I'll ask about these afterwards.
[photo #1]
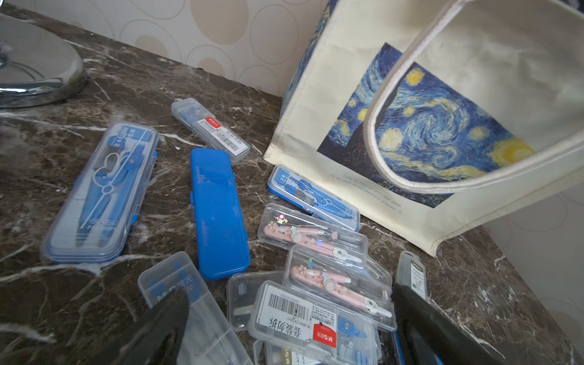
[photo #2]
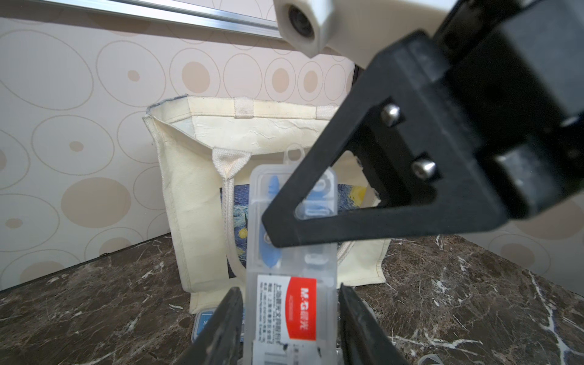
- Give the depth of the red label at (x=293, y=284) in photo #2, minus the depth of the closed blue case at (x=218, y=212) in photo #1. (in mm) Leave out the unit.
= -144
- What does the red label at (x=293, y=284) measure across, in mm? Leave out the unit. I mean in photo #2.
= 13
